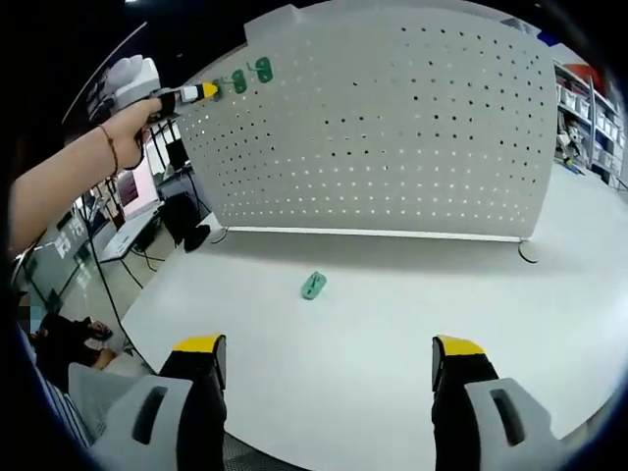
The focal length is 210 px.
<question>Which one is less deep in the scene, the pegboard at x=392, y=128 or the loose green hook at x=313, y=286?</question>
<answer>Should be the pegboard.</answer>
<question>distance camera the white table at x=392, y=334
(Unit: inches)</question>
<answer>About 8.8 in.</answer>
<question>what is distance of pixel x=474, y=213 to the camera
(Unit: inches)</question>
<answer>It's 10.8 in away.</answer>
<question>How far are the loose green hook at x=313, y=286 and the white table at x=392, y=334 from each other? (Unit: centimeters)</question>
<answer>13.2 cm or so.</answer>
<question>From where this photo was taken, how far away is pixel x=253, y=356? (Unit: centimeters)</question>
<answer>Somewhere near 23.0 cm.</answer>
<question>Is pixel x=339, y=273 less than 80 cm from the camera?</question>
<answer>yes</answer>
